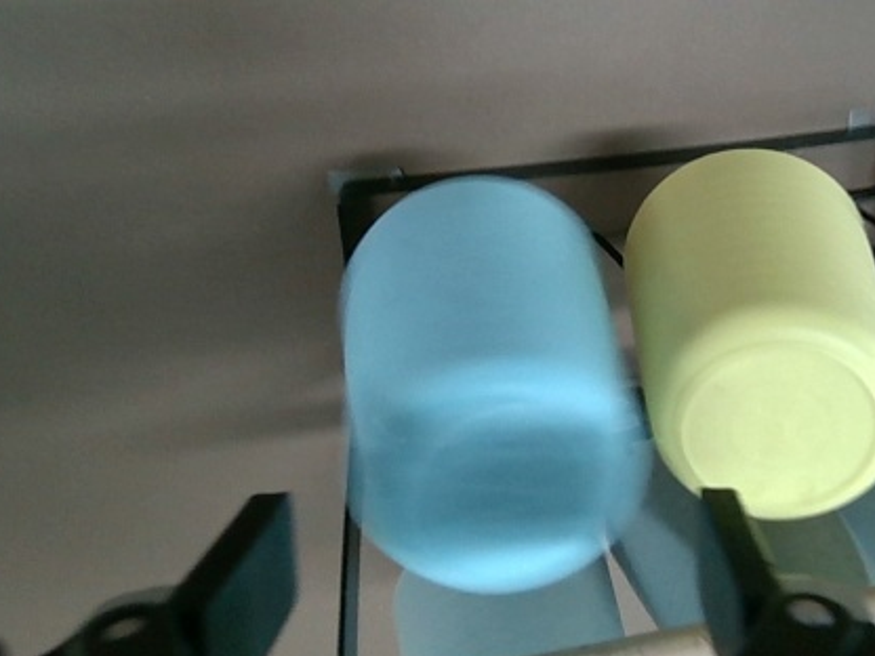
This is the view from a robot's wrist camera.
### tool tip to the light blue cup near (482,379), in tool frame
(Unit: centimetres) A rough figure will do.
About 0 cm to the left, 3 cm up and 0 cm back.

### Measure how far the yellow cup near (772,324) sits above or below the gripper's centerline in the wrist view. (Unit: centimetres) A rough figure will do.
Jog 4 cm up.

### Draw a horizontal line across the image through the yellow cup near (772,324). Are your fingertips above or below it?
The fingertips appear below the yellow cup near (772,324) in the image.

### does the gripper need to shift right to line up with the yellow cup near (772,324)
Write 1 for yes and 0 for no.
1

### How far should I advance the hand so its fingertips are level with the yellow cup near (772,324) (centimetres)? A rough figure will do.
Close to 2 cm.

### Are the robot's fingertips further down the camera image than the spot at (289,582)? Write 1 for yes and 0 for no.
0.

